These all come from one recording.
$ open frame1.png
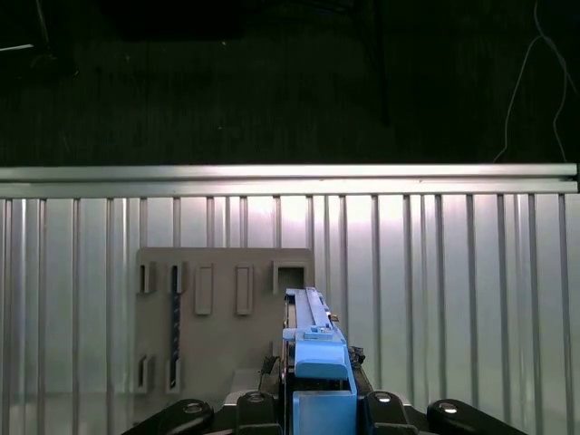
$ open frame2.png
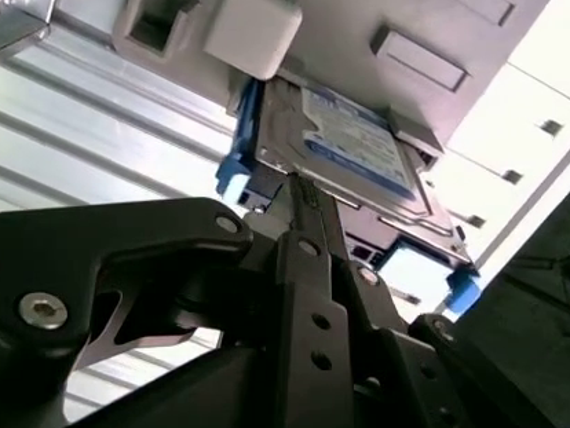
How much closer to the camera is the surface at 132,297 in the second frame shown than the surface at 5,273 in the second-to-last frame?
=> 1.0 feet
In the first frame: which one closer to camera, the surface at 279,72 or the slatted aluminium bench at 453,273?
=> the slatted aluminium bench at 453,273
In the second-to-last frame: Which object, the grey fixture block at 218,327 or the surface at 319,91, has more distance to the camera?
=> the surface at 319,91
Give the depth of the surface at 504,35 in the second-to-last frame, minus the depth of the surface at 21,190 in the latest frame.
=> 3.0 feet
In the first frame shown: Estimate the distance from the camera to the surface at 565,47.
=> around 4.3 feet
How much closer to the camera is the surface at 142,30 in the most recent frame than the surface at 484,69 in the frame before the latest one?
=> 3.3 feet
